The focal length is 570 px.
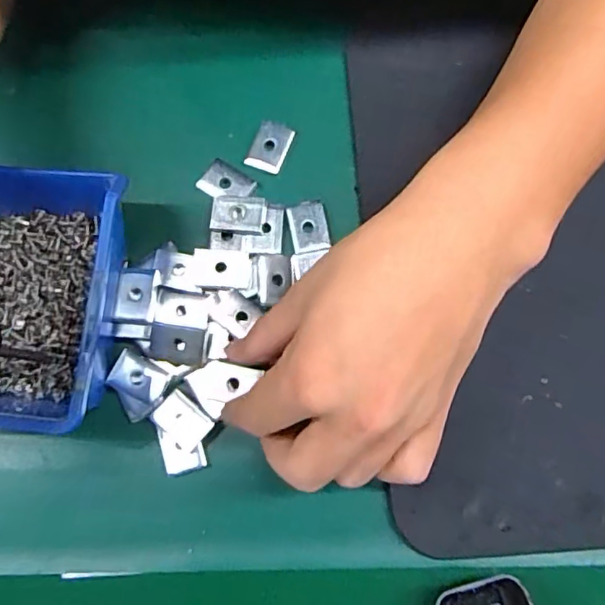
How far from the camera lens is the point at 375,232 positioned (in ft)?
0.717

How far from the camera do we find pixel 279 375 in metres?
0.218

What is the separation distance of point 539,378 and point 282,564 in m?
0.155

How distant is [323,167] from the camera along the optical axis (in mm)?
314

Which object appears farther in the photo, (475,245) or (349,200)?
(349,200)

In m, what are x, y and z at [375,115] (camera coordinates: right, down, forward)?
(0.041, -0.105, 0.319)

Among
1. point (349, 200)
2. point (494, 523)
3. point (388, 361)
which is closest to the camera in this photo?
point (388, 361)

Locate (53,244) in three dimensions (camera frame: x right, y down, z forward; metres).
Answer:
(-0.127, -0.030, 0.291)

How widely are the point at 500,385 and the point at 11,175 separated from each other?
0.855 feet

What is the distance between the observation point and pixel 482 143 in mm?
213

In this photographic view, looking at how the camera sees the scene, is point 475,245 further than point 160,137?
No

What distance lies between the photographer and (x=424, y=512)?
0.272m

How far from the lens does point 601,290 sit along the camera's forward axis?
295 mm

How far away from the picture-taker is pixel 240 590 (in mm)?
306

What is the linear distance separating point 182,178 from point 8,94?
0.118 meters

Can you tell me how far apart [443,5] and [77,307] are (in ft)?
0.820

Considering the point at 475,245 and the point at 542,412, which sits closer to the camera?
the point at 475,245

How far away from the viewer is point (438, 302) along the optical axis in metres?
0.210

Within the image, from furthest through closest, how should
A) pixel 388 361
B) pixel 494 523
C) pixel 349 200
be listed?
pixel 349 200 → pixel 494 523 → pixel 388 361

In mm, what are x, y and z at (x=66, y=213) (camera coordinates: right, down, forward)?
(-122, -46, 294)

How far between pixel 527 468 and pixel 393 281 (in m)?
0.132

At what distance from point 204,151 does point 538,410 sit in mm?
223

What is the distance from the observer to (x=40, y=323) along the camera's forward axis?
0.283 metres
